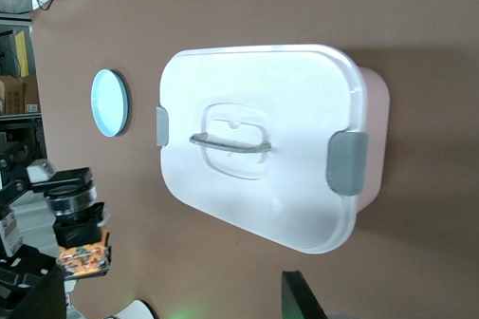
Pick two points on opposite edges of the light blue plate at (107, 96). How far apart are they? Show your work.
True size ≈ 17.8 cm
Opposite edges: (110, 70), (110, 136)
Apparent size = 136 − 70 = 66 px
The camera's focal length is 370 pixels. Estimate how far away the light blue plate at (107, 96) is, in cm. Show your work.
Depth = focal length × true size ÷ apparent size = 370 × 17.8 ÷ 66 = 99.8 cm
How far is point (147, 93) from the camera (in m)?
0.890
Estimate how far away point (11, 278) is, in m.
0.271
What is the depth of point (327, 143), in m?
0.382
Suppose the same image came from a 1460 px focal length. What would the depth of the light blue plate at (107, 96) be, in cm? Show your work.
Depth = focal length × true size ÷ apparent size = 1460 × 17.8 ÷ 66 = 393.8 cm
